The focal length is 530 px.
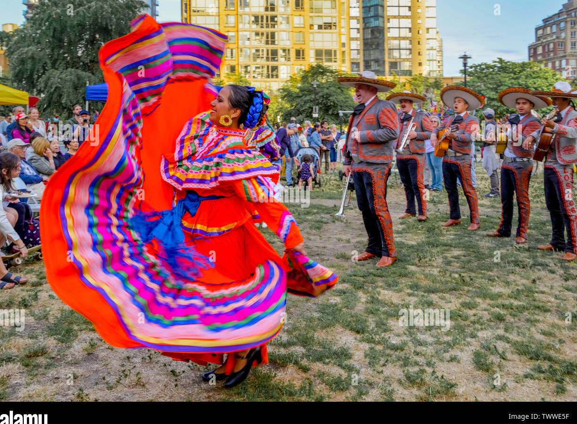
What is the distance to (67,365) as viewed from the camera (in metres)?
4.03

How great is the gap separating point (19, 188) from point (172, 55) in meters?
4.76

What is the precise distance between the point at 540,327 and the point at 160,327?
11.3 ft

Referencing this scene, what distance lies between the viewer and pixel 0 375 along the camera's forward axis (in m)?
3.84

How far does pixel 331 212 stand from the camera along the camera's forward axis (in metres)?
11.1

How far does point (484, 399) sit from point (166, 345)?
2.11 meters

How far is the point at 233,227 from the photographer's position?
3446 mm

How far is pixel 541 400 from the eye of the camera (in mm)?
3451

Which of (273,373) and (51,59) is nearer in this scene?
(273,373)

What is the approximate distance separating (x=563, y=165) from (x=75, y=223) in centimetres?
632

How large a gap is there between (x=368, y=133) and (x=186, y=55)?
3274mm

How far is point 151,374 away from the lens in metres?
3.87

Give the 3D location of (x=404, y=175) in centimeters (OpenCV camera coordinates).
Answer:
(231, -73, 1050)

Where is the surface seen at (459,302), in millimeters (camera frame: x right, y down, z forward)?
(1746, 928, 5396)

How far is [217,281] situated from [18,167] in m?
4.26

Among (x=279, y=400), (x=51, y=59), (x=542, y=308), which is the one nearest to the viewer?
(x=279, y=400)

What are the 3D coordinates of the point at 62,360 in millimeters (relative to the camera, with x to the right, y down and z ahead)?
(-1774, 1166, 4127)

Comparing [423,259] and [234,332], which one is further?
[423,259]

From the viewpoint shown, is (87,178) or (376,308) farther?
(376,308)

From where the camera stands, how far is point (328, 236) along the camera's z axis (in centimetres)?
885

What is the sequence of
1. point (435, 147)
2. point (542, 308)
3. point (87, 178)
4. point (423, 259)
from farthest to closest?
point (435, 147)
point (423, 259)
point (542, 308)
point (87, 178)

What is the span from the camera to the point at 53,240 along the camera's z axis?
2.74 metres
